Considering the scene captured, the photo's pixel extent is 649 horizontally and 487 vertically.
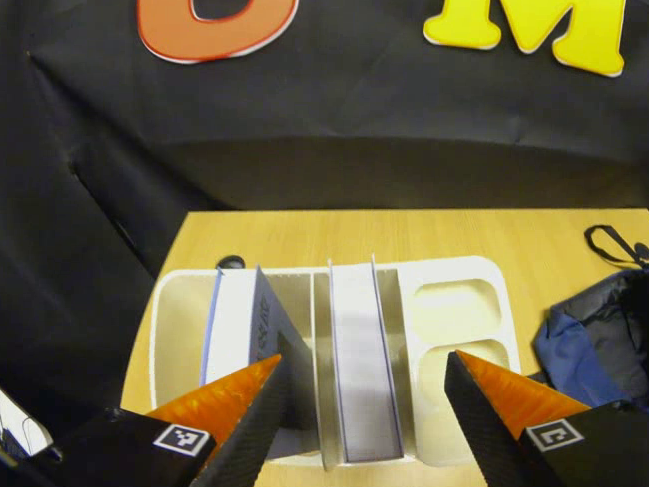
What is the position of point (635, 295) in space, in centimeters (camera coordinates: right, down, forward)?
(44.9, 10.0, 29.1)

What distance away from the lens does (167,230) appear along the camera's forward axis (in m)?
0.67

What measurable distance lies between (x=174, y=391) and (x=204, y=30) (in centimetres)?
49.8

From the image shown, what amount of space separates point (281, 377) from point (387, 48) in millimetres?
418

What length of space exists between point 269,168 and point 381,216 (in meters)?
0.22

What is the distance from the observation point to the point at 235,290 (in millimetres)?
205

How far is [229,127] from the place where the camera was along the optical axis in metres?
0.45

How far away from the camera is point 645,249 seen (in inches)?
15.77

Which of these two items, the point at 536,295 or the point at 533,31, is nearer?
the point at 533,31

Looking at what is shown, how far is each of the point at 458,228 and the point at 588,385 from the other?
375 millimetres

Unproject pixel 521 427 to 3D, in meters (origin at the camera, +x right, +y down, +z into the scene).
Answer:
(0.059, 0.069, 0.070)

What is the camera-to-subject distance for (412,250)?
0.50 meters

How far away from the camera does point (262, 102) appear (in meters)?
0.42

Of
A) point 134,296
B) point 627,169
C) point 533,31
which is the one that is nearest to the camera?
point 533,31

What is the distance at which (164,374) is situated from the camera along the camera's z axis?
0.876 ft

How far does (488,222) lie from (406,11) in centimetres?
43.4

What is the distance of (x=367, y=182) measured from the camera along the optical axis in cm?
52.7

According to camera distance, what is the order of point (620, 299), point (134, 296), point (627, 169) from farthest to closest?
point (134, 296) → point (627, 169) → point (620, 299)

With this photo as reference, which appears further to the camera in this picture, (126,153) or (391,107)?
(126,153)

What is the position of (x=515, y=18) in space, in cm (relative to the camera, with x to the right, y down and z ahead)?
(22.7, -32.4, 24.5)

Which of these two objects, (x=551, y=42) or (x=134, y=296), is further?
(x=134, y=296)

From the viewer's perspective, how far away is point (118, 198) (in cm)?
58.6

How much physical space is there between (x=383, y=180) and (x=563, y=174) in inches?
13.40
